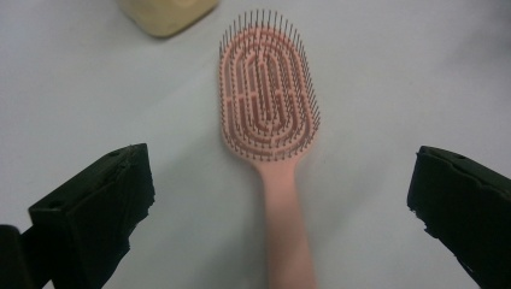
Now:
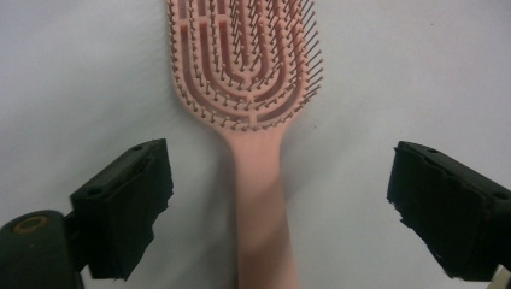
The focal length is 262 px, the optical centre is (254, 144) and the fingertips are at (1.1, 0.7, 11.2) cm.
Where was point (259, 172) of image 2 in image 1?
[280, 189]
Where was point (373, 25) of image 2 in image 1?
[361, 89]
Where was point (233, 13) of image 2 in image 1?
[259, 90]
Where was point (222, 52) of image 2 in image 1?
[253, 114]
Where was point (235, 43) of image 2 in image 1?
[262, 108]
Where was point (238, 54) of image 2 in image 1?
[263, 114]
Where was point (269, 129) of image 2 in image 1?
[286, 159]
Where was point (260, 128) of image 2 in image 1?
[280, 159]
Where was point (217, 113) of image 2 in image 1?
[250, 151]
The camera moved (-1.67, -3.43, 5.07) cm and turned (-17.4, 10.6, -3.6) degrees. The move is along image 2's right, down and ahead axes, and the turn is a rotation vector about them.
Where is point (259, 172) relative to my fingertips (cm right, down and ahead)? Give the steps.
Same point in image 1: (280, 189)
Lens distortion: small
Corrected for the turn = (280, 189) rotated by (17.4, -10.6, 3.6) degrees = (231, 109)
Shift in y = 109 - 172 = -63 px
Pixels from centre = 109 - 144 = -35 px
Depth = (focal length * move down - pixels from centre * move ahead) / shift = (262 * (-3.43) - (-35) * 5.07) / (-63) = (-898.66 - (-177.45)) / (-63) = -721.21 / (-63) = 11.4 cm
Right of the camera = (x - centre x) * depth / focal length = (259 - 254) * 11.4 / 262 = 0.2 cm
Down from the camera = (y - centre y) * depth / focal length = (172 - 144) * 11.4 / 262 = 1.2 cm
Offset = (right, down, depth) - fingertips = (0.2, 1.2, 11.4) - (1.1, 0.7, 11.2) = (-0.9, 0.5, 0.2) cm
Between the fingers? yes
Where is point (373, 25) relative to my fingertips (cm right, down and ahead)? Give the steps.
Same point in image 1: (361, 89)
Lens distortion: small
Corrected for the turn = (361, 89) rotated by (17.4, -10.6, 3.6) degrees = (322, 10)
Shift in x = 322 - 373 = -51 px
Pixels from centre = 322 - 254 = 68 px
Depth = (focal length * move right - pixels from centre * move ahead) / shift = (262 * (-1.67) - 68 * 5.07) / (-51) = (-437.54 - 344.76) / (-51) = -782.3 / (-51) = 15.3 cm
Right of the camera = (x - centre x) * depth / focal length = (373 - 254) * 15.3 / 262 = 6.9 cm
Down from the camera = (y - centre y) * depth / focal length = (25 - 144) * 15.3 / 262 = -6.9 cm
Offset = (right, down, depth) - fingertips = (6.9, -6.9, 15.3) - (1.1, 0.7, 11.2) = (5.8, -7.6, 4.1) cm
Between the fingers? no
